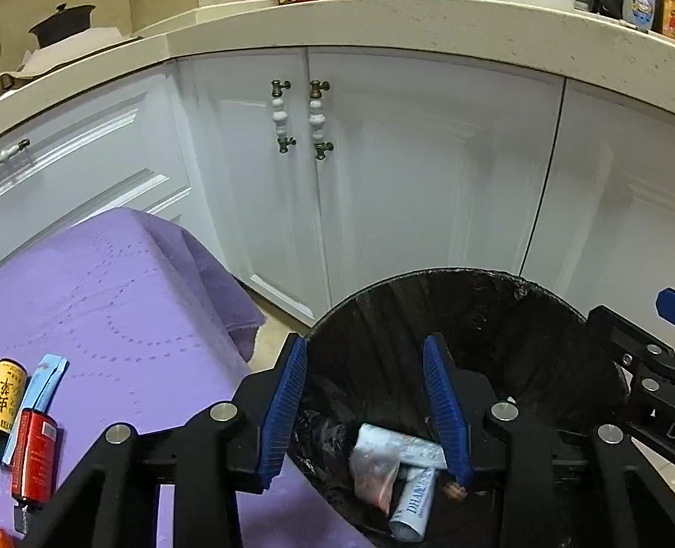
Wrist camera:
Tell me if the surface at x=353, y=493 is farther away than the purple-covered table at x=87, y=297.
Yes.
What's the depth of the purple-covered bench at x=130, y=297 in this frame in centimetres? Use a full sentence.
Looking through the camera, the purple-covered bench at x=130, y=297 is about 23.1 cm away.
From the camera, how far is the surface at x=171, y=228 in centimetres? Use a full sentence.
Relative to the camera, the surface at x=171, y=228 sits at a depth of 39.9 cm.
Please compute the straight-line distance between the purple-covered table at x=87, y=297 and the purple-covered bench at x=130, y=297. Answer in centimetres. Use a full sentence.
The purple-covered table at x=87, y=297 and the purple-covered bench at x=130, y=297 sit about 4.4 cm from each other.
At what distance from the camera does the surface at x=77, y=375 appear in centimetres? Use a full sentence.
From where the picture was taken, the surface at x=77, y=375 is about 17.7 cm away.
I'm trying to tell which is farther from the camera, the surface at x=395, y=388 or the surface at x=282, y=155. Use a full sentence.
Between the surface at x=282, y=155 and the surface at x=395, y=388, the one that lies farther from the camera is the surface at x=282, y=155.
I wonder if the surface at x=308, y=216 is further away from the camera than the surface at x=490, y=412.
Yes.
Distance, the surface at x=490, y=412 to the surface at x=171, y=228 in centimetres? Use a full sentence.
The distance separating the surface at x=490, y=412 and the surface at x=171, y=228 is roughly 40.9 cm.
